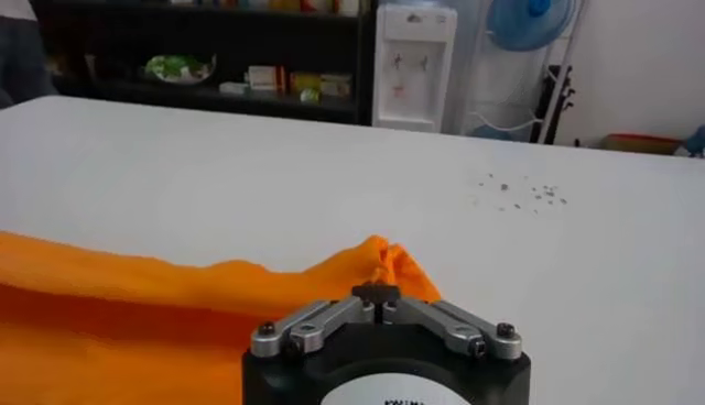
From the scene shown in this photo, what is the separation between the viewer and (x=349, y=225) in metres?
0.39

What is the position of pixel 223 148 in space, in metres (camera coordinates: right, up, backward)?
(-0.202, 0.084, -0.543)

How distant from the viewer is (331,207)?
0.42m

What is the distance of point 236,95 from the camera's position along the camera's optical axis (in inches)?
69.25

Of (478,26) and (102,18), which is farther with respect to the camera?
(102,18)

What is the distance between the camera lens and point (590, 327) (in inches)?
11.37

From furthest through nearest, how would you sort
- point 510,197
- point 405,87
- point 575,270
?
point 405,87 → point 510,197 → point 575,270

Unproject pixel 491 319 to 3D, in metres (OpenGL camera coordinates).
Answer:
(0.110, -0.095, -0.294)

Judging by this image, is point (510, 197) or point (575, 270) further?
point (510, 197)

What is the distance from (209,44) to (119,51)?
558mm

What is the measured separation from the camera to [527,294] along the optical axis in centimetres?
31.7

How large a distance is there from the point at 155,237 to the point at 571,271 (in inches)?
16.30

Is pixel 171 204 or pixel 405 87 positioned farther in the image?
pixel 405 87

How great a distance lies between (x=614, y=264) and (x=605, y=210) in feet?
0.33

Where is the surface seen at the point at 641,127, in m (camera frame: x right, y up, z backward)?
(1.396, 0.377, -1.751)

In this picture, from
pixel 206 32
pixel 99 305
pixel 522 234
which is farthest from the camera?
pixel 206 32

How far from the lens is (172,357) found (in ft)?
0.85

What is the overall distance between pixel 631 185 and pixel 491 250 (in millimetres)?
264

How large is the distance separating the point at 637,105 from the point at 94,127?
2114 mm

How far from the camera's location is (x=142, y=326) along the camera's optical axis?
10.84 inches

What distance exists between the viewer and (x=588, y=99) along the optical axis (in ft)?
5.66

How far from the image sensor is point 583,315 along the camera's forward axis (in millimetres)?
299

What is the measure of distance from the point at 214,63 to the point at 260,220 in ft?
5.96
